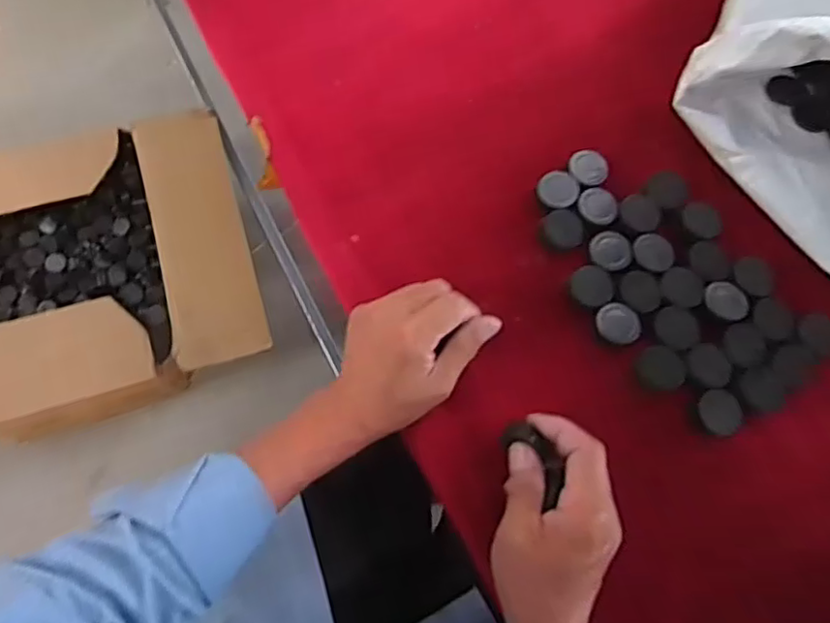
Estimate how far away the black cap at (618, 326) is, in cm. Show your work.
Edges: (594, 324), (641, 324)
Physical size ~ 3.6 cm
Apparent size = 641 - 594 = 47 px
Focal length ~ 610 px
Distance from the camera = focal length * physical size / apparent size = 610 * 3.6 / 47 = 46.7 cm
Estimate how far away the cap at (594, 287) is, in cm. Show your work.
Edges: (568, 287), (615, 287)
Physical size ~ 3.6 cm
Apparent size = 615 - 568 = 47 px
Distance from the camera = focal length * physical size / apparent size = 610 * 3.6 / 47 = 46.7 cm
